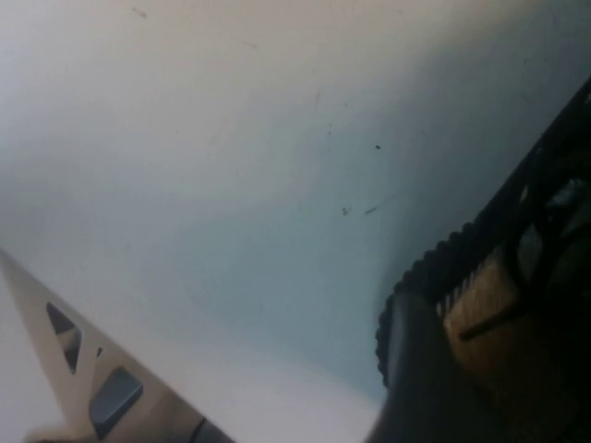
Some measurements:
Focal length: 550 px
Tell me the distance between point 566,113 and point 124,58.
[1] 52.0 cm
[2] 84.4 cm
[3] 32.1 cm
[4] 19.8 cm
4
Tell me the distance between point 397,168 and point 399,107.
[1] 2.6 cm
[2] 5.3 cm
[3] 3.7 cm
1
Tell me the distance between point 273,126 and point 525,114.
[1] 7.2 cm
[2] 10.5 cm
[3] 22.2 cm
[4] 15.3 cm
2
